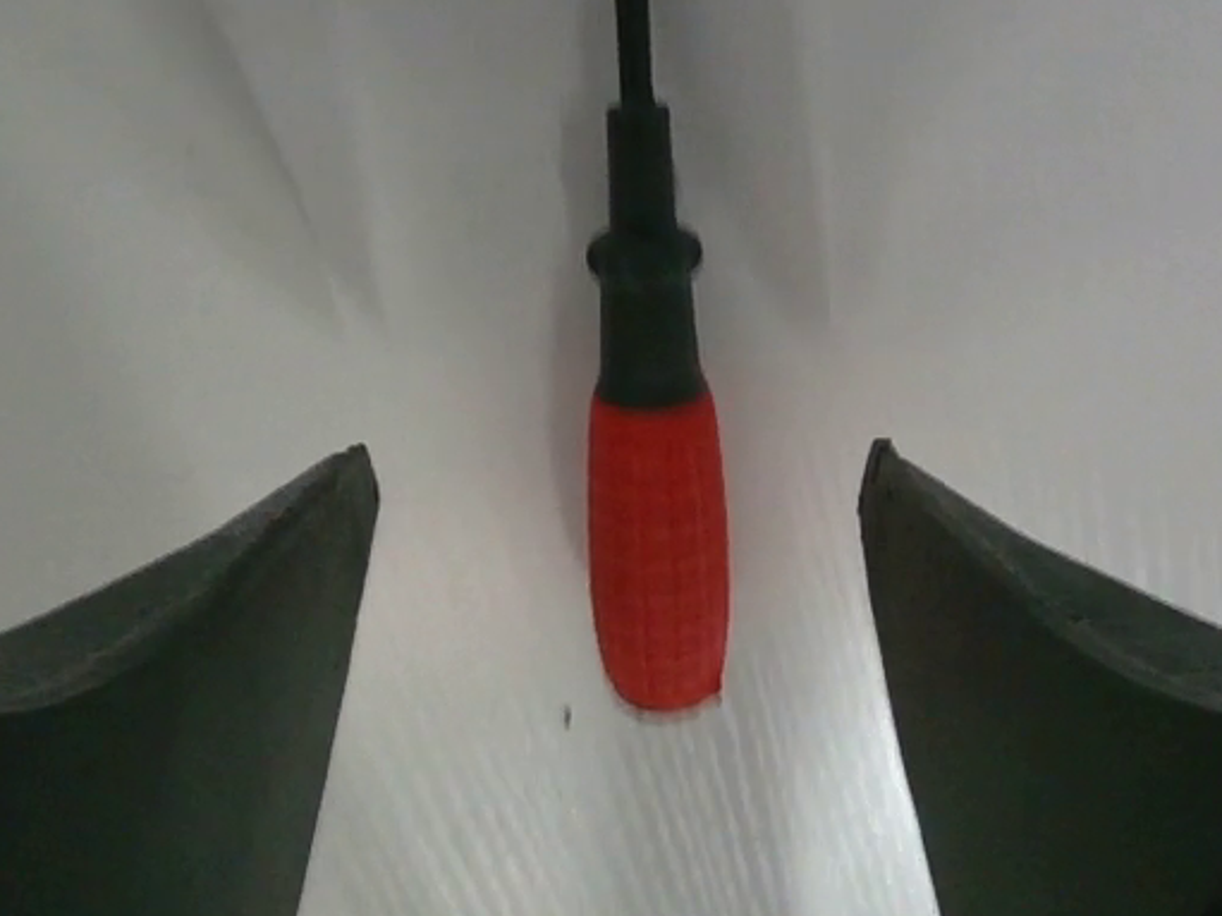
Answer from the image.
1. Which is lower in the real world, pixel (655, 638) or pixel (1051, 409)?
pixel (1051, 409)
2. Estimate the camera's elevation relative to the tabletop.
about 0.150 m
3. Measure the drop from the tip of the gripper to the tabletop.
about 0.023 m
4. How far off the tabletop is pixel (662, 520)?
about 0.019 m
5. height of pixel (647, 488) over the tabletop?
about 0.019 m
